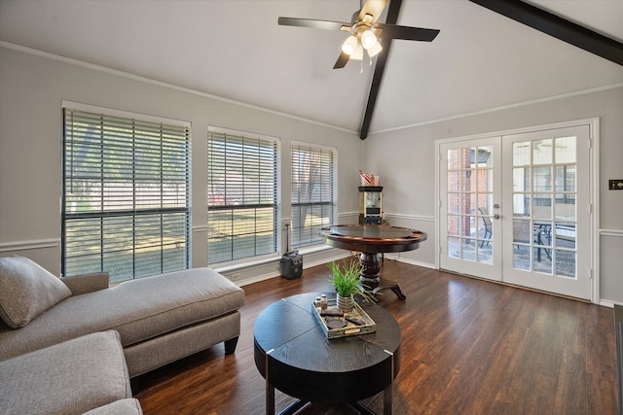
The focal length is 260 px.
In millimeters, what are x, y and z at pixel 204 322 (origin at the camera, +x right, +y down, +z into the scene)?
(-802, 864, 1979)

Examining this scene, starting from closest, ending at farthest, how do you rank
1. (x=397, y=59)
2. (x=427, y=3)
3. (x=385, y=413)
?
1. (x=385, y=413)
2. (x=427, y=3)
3. (x=397, y=59)

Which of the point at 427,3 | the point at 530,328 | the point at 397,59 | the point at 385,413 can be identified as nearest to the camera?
the point at 385,413

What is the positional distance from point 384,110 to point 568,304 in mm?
3735

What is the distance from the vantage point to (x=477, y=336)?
7.84 ft

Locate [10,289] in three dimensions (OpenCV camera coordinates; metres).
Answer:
(-1.73, 0.47, 1.51)

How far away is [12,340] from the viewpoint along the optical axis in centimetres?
136

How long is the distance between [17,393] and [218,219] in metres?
2.56

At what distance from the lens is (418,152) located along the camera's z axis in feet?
15.3

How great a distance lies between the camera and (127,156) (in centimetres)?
278

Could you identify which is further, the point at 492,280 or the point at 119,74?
the point at 492,280

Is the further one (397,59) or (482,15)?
(397,59)

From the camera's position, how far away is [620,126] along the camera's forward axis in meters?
2.98

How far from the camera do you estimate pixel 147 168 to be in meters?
2.92

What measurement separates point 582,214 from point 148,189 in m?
5.15

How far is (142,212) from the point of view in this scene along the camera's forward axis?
2896 mm

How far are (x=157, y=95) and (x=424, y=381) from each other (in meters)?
3.69

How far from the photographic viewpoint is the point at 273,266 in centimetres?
401

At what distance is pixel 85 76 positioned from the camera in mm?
2523

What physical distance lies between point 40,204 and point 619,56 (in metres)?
5.65

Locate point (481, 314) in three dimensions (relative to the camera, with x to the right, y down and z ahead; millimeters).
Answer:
(1829, 1153, 2832)

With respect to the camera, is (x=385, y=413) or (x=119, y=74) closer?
(x=385, y=413)

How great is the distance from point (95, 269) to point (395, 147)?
476cm
